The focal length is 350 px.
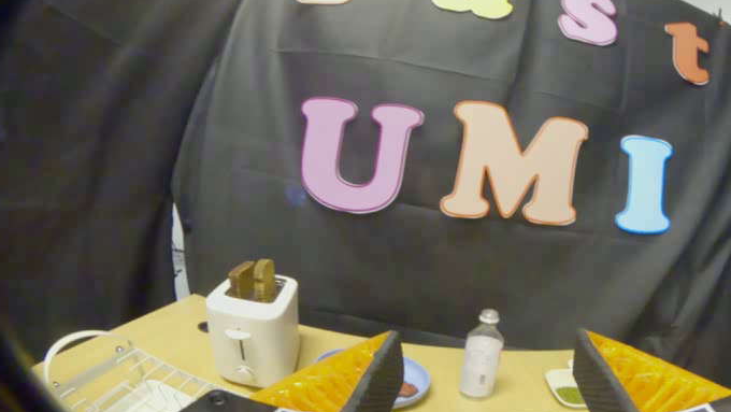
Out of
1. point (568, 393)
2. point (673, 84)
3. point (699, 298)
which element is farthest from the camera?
point (673, 84)

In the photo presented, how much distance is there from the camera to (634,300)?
67.8 cm

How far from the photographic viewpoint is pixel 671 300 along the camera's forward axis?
26.02 inches

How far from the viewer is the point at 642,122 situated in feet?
2.361

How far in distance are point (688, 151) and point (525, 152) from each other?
0.523 metres

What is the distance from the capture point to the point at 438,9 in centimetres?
81.8

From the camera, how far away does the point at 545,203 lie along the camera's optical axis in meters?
0.766

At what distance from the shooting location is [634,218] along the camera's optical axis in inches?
27.94

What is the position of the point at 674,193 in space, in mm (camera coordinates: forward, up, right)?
(683, 38, 821)

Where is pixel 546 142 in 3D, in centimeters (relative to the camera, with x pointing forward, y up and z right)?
(76.6, 18.3, 43.4)

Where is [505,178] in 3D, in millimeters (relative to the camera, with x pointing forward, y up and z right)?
(784, 77, 329)

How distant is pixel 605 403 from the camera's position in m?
0.078

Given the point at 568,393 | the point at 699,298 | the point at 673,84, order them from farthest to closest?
the point at 673,84, the point at 699,298, the point at 568,393

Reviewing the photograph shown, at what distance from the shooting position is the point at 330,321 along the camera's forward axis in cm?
87.3

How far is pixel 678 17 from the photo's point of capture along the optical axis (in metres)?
0.669

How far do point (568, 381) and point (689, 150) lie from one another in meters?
0.818

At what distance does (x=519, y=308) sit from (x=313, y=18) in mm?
1046

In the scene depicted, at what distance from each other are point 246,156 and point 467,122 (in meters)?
0.573

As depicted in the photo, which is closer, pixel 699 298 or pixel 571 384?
pixel 571 384

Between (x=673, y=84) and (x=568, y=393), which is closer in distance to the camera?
(x=568, y=393)

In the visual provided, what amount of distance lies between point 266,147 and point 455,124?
1.589 feet

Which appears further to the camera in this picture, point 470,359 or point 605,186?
point 605,186

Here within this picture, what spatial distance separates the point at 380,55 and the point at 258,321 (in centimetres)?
74.3
